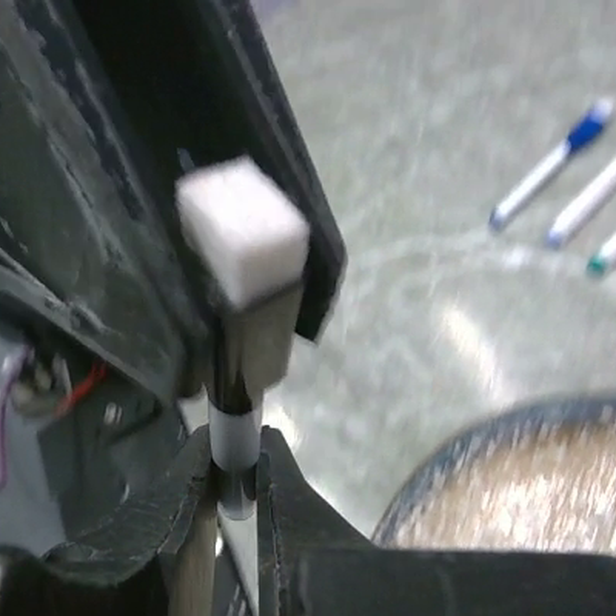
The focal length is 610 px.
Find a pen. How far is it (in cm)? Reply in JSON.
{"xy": [589, 130], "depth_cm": 41.3}
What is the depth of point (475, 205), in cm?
43.7
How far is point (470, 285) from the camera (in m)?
0.414
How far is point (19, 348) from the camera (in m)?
0.565
